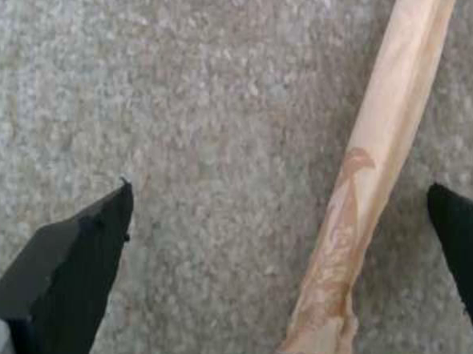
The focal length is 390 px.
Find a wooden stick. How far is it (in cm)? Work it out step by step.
Location: (324, 321)
Endpoints: (353, 130), (408, 148)
Size in the image = sqrt((408 - 353)**2 + (148 - 130)**2) = 58 px
Physical size ~ 1.7 cm
Distance = focal length * physical size / size in the image = 390 * 1.7 / 58 = 11.4 cm
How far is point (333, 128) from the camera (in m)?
0.13
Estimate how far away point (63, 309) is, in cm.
8.4
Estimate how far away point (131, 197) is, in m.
0.13
